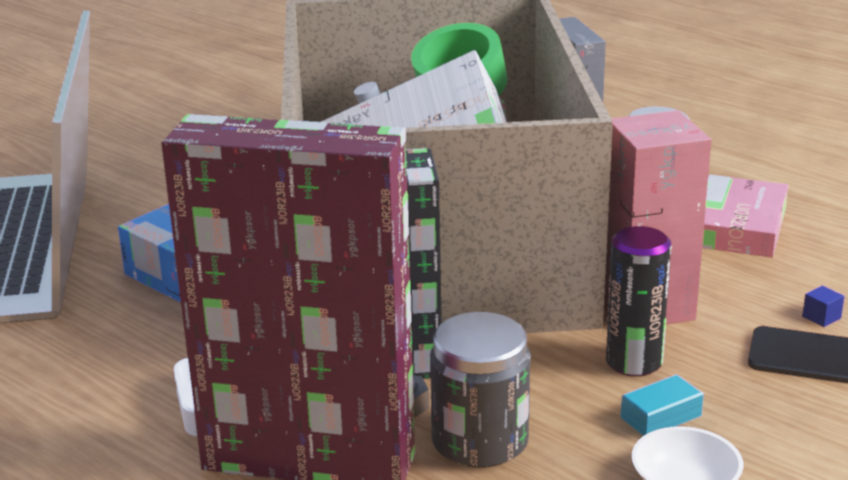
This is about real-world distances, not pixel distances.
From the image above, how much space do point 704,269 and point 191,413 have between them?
57.2 centimetres

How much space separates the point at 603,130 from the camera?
1216 mm

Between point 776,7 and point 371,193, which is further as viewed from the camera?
point 776,7

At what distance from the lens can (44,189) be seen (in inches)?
62.78

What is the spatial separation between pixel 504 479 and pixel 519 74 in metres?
0.634

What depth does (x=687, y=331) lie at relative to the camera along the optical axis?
1308mm

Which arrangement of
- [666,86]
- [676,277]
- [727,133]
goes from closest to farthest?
[676,277], [727,133], [666,86]

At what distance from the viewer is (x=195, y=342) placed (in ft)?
3.501

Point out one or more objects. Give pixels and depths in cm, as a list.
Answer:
- box (743, 215): 145.8 cm

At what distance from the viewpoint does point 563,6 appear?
7.237 feet

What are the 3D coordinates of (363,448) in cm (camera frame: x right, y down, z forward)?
(-4.9, 16.9, 108.3)

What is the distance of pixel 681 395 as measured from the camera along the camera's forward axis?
1166mm

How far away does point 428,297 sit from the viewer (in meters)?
1.202

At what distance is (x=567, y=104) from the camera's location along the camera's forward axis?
1.386 metres

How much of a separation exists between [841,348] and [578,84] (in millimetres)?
355

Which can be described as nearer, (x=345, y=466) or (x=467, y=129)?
(x=345, y=466)

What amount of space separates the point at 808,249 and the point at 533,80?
383 mm

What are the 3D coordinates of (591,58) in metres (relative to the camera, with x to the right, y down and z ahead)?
(0.189, -0.205, 1.510)
